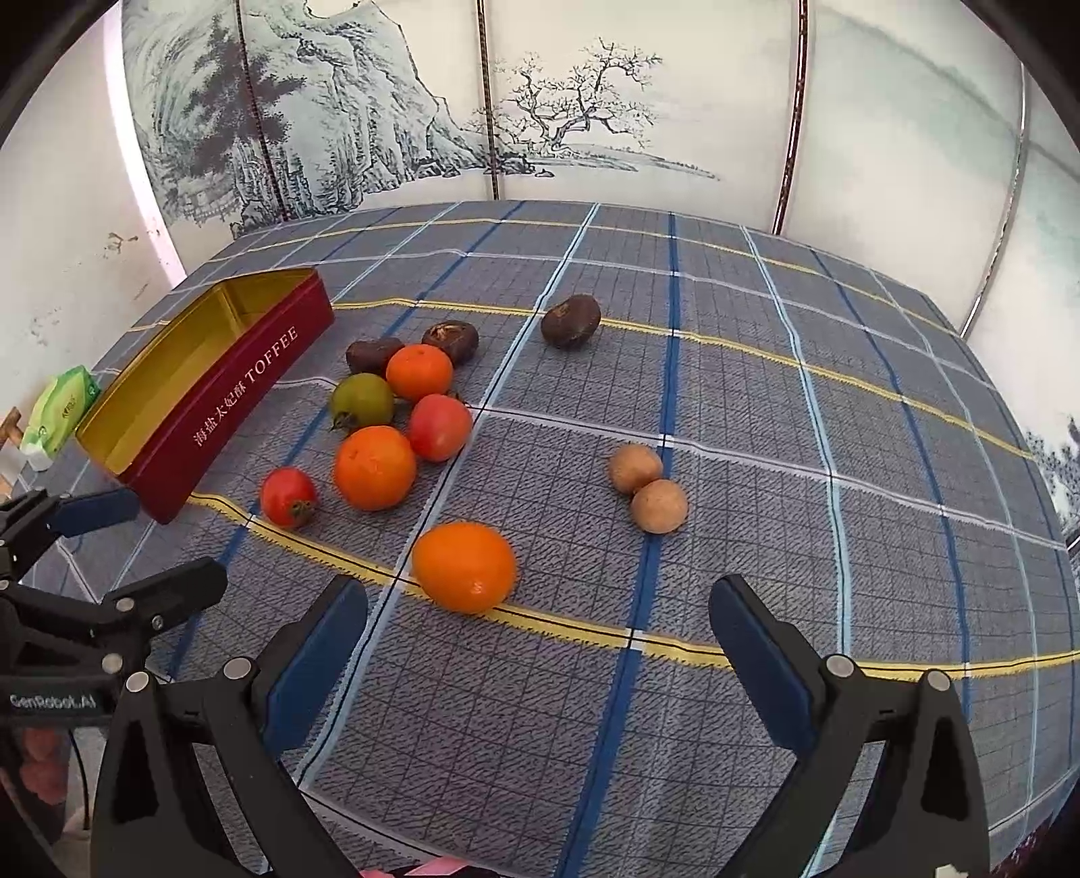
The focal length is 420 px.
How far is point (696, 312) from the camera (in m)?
0.30
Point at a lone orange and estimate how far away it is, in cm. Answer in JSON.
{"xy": [464, 566], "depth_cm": 14.4}
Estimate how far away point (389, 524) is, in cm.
19.0
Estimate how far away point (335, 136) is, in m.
0.54
